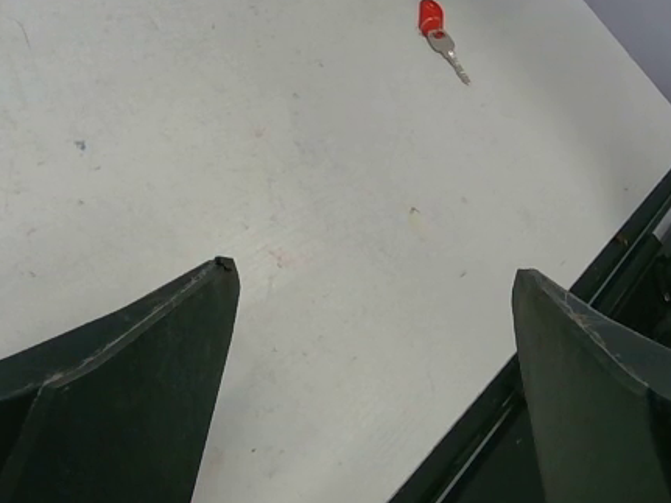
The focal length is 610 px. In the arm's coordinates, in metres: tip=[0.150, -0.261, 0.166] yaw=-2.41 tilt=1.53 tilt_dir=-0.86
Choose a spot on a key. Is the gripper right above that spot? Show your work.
Key: at (438, 38)
Spot straight below the gripper: (189, 432)
Error right in the picture ≈ 0.126 m
Error up in the picture ≈ 0.324 m
Picture right, in the arm's axes = (cos(yaw), sin(yaw)) = (cos(-2.41), sin(-2.41)) = (-0.744, -0.668)
Picture up, in the arm's axes = (-sin(yaw), cos(yaw)) = (0.668, -0.744)
Move = error right × picture right + error up × picture up = 0.126 × (-0.744, -0.668) + 0.324 × (0.668, -0.744) = (0.123, -0.325) m
Goal = tip + move = (0.150, -0.261) + (0.123, -0.325) = (0.273, -0.586) m
Length of the move = √(0.123² + (-0.325)²) = 0.347 m
Lined up (within 0.02 m)? 0.347 ≥ 0.02, so no
